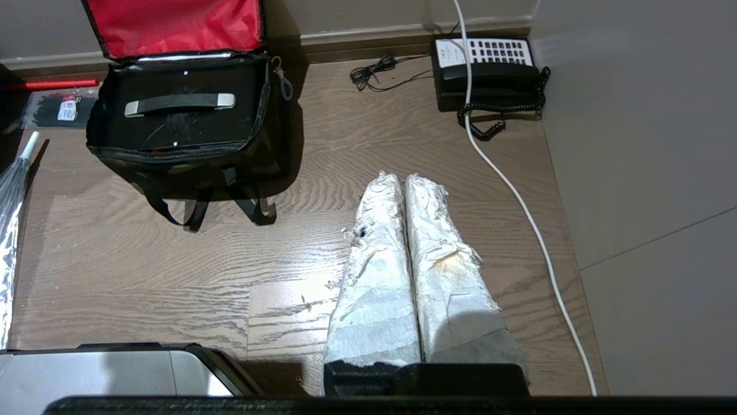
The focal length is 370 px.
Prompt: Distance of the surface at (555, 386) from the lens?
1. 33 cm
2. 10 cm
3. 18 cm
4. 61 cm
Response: 4

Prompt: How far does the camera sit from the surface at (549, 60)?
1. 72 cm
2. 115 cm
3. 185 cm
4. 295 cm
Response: 1

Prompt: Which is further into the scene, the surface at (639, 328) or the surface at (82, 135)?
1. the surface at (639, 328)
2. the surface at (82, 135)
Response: 2

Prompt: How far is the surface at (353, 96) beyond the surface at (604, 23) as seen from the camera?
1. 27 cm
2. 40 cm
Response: 1

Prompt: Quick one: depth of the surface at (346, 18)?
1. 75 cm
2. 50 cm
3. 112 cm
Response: 1

